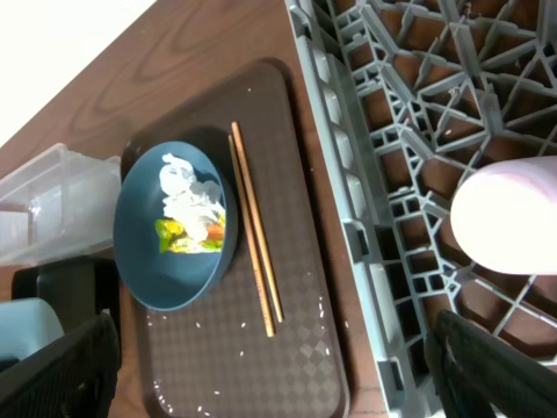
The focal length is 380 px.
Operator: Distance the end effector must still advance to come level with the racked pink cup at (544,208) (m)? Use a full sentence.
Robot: Only counting the approach direction, the racked pink cup at (544,208) is forward of the fingertip plane by 0.085 m.
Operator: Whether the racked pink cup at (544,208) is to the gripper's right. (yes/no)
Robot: Yes.
